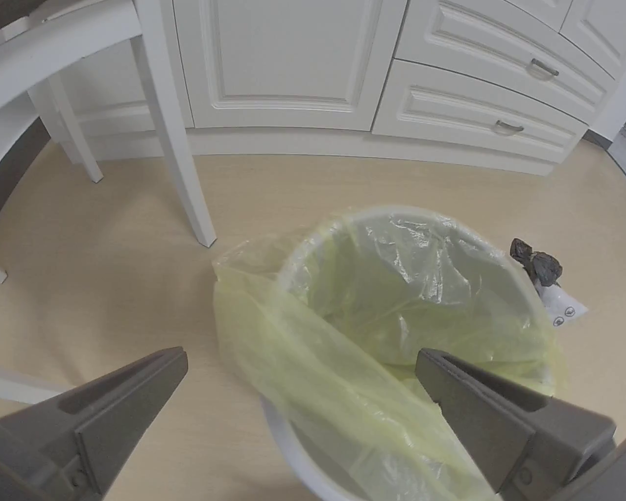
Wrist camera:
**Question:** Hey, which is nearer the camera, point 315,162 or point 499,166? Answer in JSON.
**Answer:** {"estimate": "point 315,162"}

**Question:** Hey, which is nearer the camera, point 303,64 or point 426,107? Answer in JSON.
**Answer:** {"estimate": "point 303,64"}

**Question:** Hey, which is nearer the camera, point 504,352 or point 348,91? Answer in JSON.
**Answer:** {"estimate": "point 504,352"}

